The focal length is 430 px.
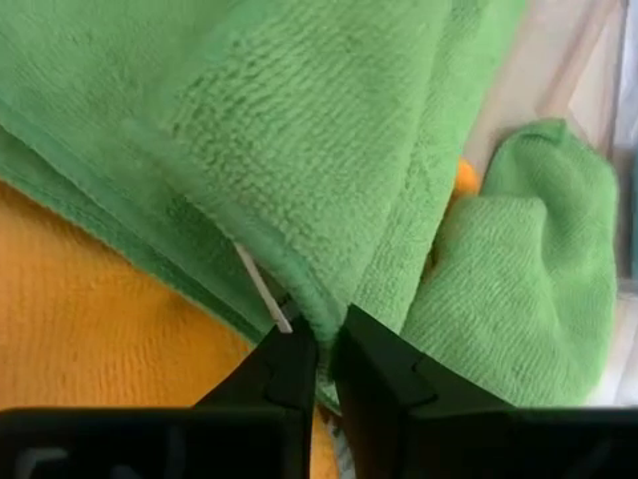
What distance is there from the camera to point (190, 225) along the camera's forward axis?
111mm

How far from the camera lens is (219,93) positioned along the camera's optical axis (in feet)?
0.287

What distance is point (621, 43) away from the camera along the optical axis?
0.293m

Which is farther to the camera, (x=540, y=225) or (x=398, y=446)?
(x=540, y=225)

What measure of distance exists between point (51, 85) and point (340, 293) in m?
0.088

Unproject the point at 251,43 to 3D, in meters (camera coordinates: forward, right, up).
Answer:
(0.089, -0.014, 0.041)

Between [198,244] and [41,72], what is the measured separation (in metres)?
0.058

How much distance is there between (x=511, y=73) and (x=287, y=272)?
0.652 feet

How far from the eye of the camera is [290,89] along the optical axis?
0.306ft

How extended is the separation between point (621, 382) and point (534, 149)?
0.194 metres

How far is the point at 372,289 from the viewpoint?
116mm

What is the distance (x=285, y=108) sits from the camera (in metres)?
0.093

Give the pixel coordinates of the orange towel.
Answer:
(24, 266)

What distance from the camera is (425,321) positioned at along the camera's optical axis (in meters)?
0.141

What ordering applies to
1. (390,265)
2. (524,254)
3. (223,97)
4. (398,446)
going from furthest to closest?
(524,254) → (390,265) → (223,97) → (398,446)

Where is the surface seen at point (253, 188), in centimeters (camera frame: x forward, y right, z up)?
(9.1, -1.4, 1.1)

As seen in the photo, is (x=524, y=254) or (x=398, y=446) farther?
(x=524, y=254)

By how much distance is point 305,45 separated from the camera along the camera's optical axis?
95 millimetres
